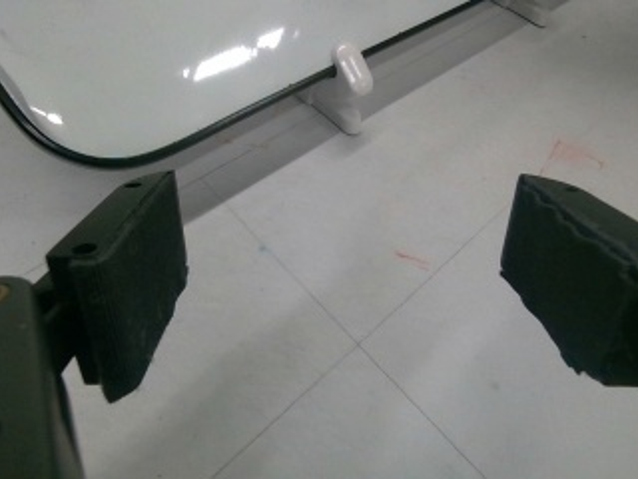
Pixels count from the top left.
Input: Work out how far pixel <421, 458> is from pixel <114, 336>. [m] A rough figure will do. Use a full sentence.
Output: The distance of pixel <421, 458> from pixel <114, 336> is about 0.10 meters.
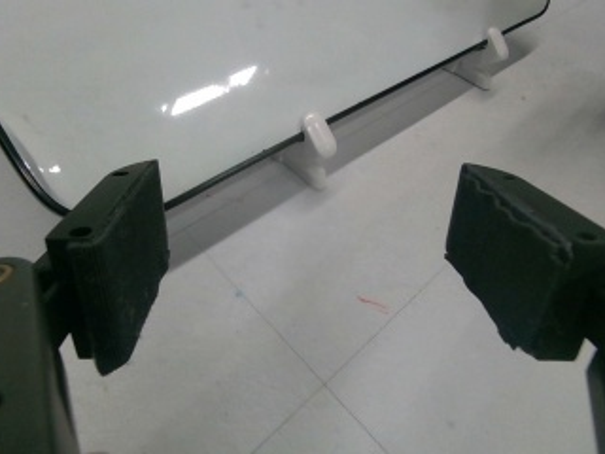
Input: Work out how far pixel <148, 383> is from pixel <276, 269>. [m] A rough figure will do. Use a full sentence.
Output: The distance of pixel <148, 383> from pixel <276, 269> is about 0.07 meters.
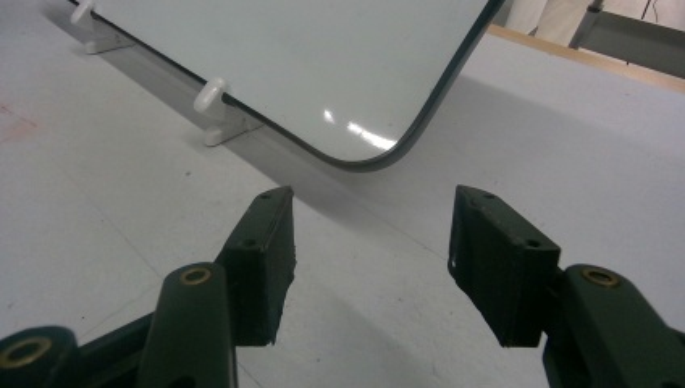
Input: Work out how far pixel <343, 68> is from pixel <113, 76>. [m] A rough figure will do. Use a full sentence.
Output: The distance of pixel <343, 68> from pixel <113, 76> is about 0.20 meters.
